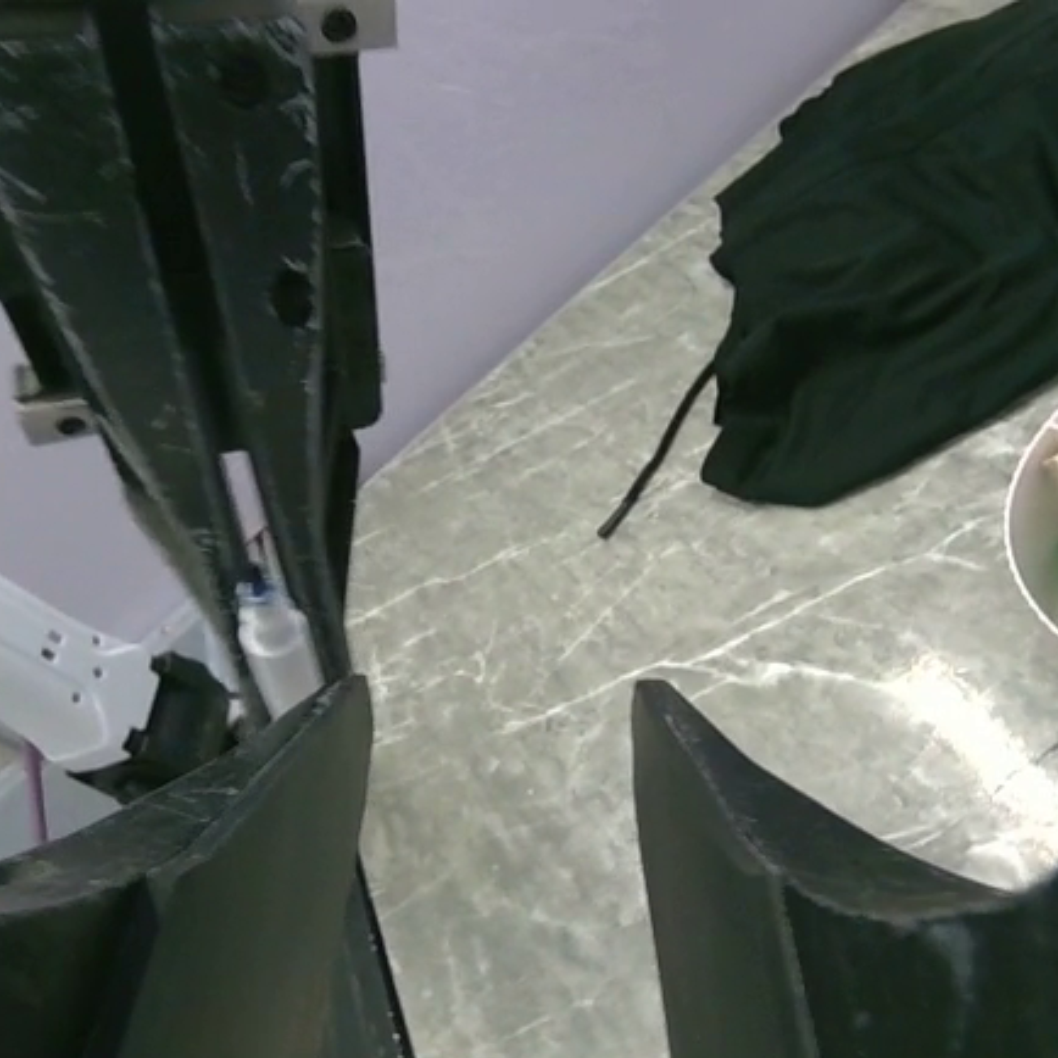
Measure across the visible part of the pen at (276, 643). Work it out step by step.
True size ≈ 1.1 cm
Edges: (247, 655), (309, 631)
Size in the image = √((309 - 247)² + (655 - 631)²) = 66 px
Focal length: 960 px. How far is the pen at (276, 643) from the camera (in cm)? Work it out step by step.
Depth = focal length × true size / size in the image = 960 × 1.1 / 66 = 16.0 cm
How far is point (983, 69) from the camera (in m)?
0.570
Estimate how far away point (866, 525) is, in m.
0.494
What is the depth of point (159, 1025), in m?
0.067
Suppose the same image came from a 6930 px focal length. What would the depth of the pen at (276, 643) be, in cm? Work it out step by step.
Depth = focal length × true size / size in the image = 6930 × 1.1 / 66 = 115.5 cm
